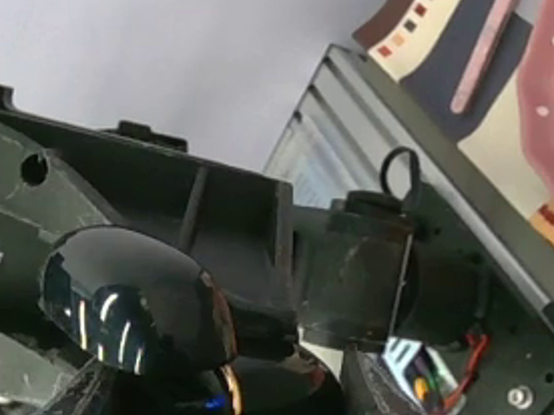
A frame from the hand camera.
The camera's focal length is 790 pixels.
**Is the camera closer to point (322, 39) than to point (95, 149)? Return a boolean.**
False

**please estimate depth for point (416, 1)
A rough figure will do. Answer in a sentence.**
Seen from the camera, point (416, 1) lies at a depth of 64 centimetres.

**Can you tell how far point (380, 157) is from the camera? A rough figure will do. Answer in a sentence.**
Point (380, 157) has a depth from the camera of 63 centimetres.

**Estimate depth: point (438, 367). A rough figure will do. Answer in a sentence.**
In this image, the depth of point (438, 367) is roughly 53 centimetres.

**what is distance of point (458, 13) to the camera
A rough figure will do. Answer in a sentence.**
Point (458, 13) lies at roughly 59 centimetres from the camera.

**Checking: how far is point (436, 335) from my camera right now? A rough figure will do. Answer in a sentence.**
Point (436, 335) sits 49 centimetres from the camera.

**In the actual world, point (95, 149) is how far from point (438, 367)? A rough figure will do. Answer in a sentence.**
The estimated distance from point (438, 367) to point (95, 149) is 38 centimetres.

